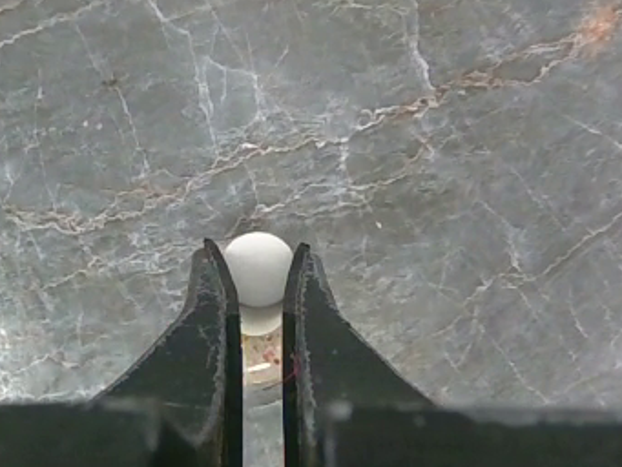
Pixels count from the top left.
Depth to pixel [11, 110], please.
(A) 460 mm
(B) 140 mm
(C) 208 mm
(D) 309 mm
C

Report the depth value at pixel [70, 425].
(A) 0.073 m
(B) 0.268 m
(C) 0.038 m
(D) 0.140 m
C

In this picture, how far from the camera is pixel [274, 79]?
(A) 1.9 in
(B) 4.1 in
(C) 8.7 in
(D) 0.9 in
C

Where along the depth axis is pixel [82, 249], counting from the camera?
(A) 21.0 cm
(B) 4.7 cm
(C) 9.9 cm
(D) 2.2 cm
A

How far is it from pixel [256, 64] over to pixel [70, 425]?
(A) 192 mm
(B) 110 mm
A

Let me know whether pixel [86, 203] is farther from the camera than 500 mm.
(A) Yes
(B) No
B

